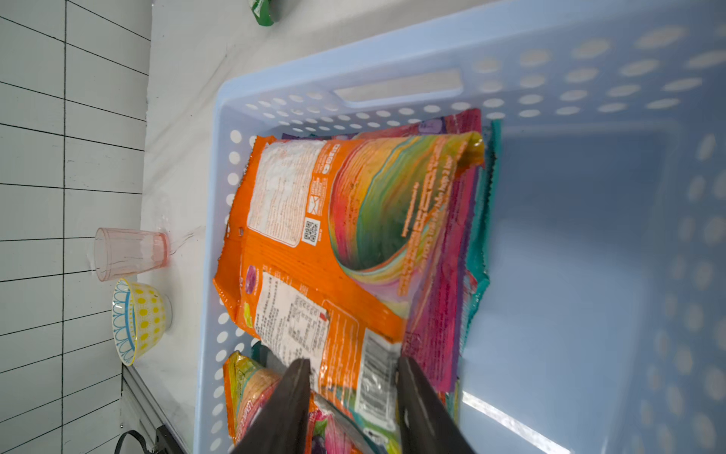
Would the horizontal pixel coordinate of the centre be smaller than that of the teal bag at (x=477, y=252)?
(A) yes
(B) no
A
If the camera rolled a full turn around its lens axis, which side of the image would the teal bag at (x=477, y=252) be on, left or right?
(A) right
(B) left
A
